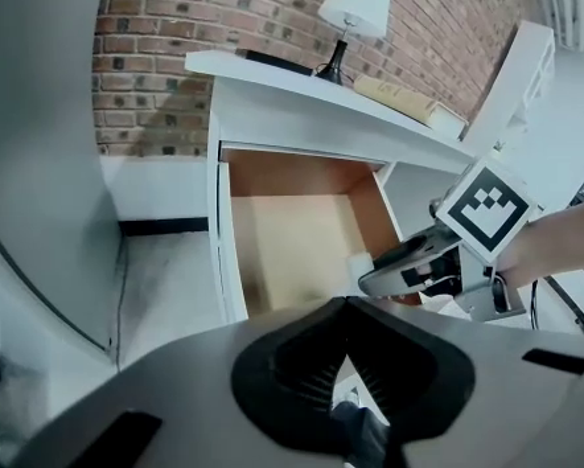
- more distant: point (435, 273) or point (377, 131): point (377, 131)
- sensor-to-point (287, 274) distance: 0.35 meters
- distance between point (482, 93) and point (209, 291): 2.23 meters
